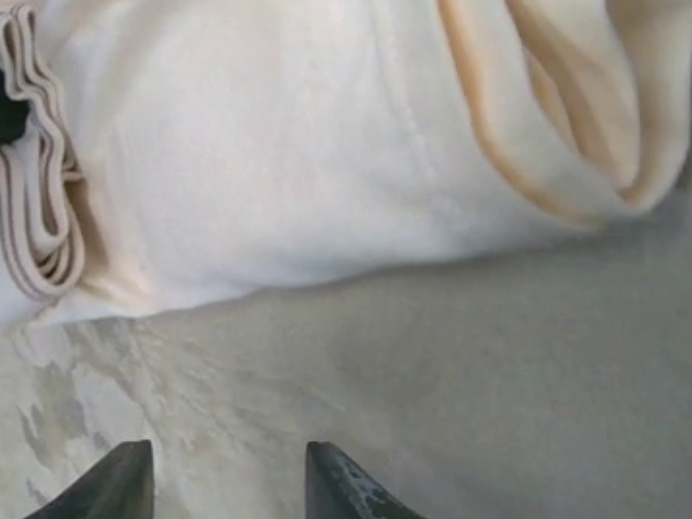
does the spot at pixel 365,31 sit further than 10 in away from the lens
No.
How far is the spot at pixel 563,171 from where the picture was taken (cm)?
11.3 cm.
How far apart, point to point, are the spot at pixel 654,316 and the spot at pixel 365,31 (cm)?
5.9 cm.
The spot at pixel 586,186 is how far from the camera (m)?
0.113 m.
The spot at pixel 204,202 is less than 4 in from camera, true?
No.
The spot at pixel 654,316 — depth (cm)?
12.5 cm.
